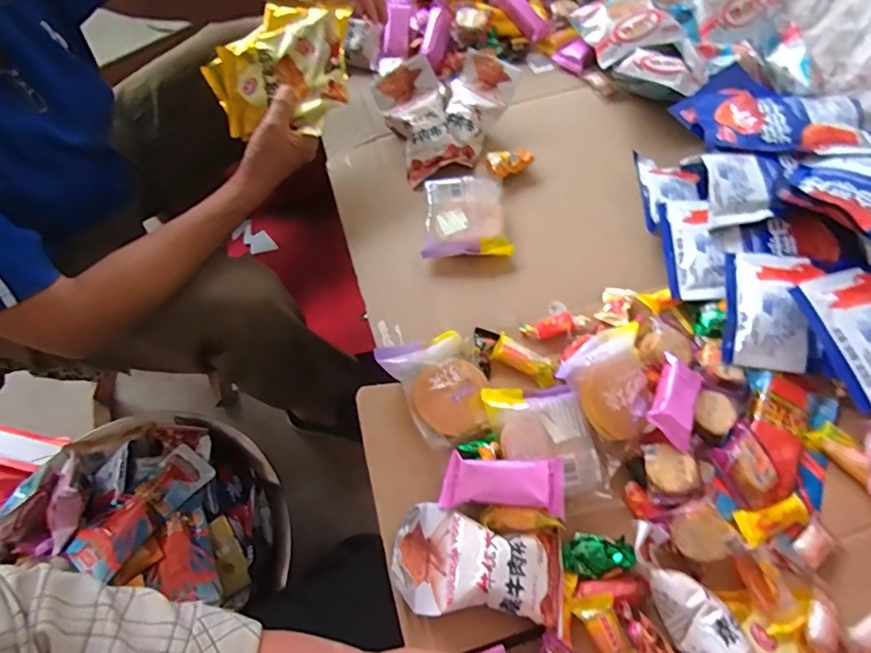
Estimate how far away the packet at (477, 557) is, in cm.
39.5
